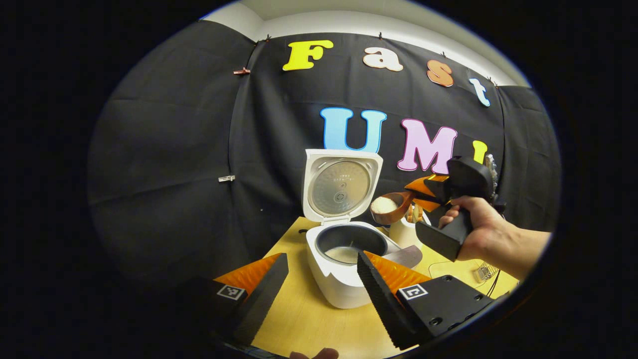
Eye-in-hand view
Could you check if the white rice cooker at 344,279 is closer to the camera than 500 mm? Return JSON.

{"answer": true}

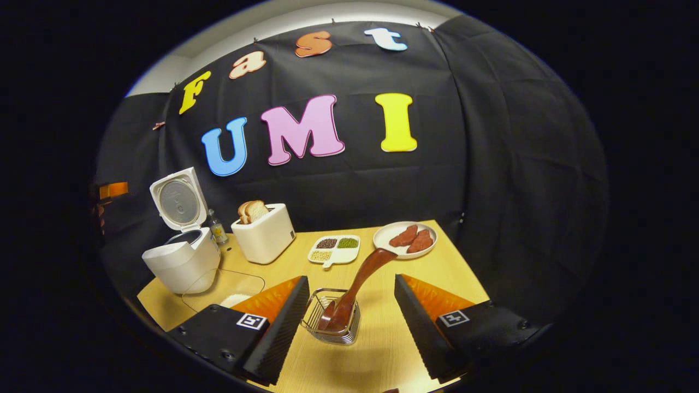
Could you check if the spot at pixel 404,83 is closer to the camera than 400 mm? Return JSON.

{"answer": false}

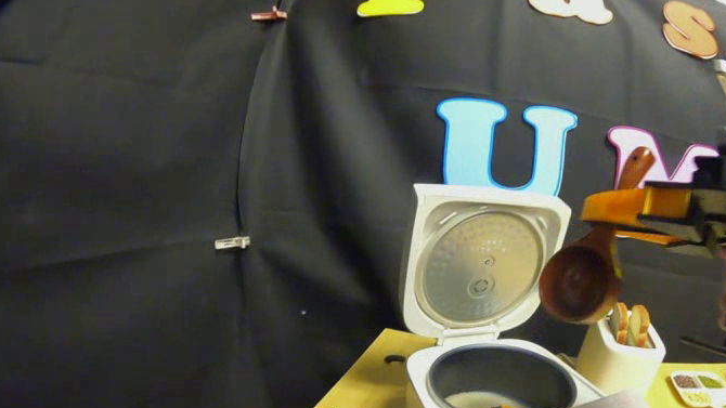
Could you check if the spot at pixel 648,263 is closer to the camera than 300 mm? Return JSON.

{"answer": false}

